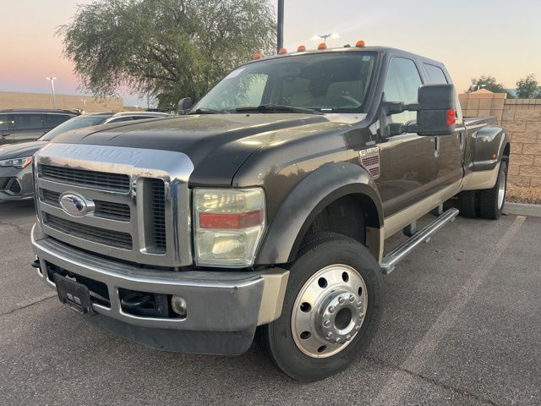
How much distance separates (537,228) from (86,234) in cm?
559

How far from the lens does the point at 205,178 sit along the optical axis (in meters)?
1.90

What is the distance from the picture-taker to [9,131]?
9805mm

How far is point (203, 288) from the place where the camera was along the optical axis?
6.16 ft

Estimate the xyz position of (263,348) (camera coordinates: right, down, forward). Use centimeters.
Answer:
(-4, 76, 222)

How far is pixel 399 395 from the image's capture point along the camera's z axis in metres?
2.26

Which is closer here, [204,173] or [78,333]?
[204,173]

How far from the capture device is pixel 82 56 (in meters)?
19.1

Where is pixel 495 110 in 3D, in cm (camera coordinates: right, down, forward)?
(438, -180, 816)

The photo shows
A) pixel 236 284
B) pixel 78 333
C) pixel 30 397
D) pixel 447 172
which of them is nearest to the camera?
pixel 236 284

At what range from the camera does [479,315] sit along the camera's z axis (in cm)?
315

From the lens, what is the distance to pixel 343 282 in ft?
7.70

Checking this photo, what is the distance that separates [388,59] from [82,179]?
2.37m

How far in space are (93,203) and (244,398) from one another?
4.32 ft

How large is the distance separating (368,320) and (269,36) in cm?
2001

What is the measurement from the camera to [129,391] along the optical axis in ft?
7.68

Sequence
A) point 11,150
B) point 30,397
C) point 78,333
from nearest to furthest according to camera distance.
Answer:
point 30,397
point 78,333
point 11,150

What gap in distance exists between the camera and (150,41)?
18234 millimetres

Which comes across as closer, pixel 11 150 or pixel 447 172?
pixel 447 172

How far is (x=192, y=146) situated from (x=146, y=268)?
2.09 ft

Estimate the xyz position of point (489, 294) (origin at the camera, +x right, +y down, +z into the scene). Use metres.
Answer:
(1.84, 0.77, 3.52)

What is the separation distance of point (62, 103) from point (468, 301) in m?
76.0
